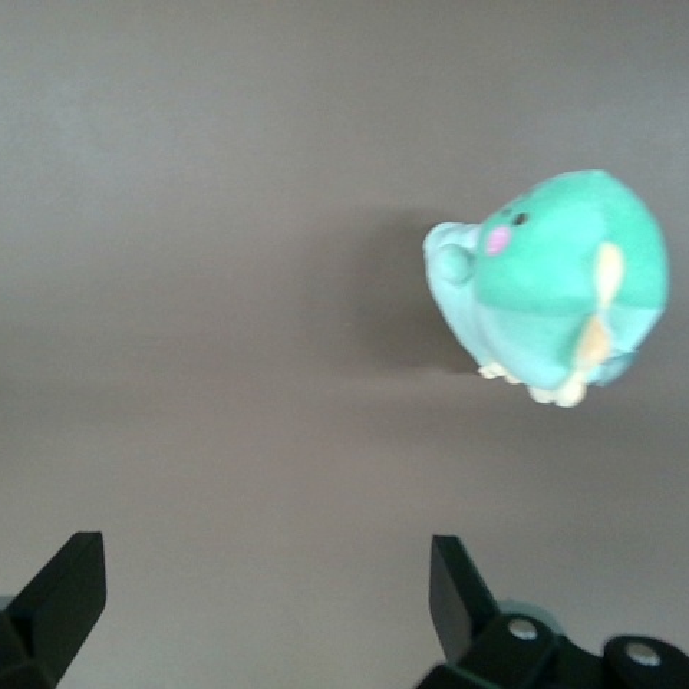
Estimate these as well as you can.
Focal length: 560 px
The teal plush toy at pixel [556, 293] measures 0.112 m across.
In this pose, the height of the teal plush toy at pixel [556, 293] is 0.182 m.
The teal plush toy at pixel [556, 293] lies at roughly 0.292 m from the camera.
